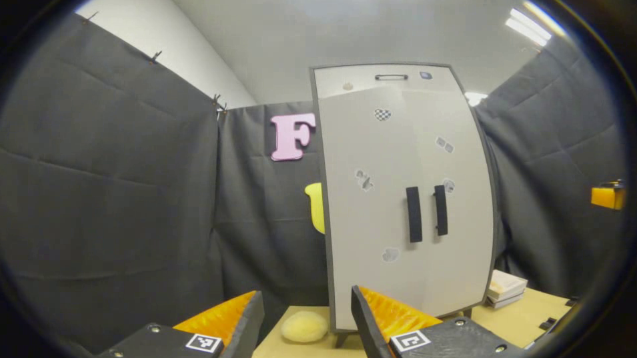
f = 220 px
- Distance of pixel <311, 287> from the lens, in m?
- 1.064 m from the camera.
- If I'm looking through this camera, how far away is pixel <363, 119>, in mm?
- The depth is 636 mm.
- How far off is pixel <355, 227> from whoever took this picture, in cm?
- About 58.1 cm from the camera.
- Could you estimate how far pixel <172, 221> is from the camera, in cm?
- 79.5 cm from the camera.
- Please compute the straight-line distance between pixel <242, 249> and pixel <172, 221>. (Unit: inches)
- It's about 17.3 in.
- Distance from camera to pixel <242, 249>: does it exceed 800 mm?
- yes
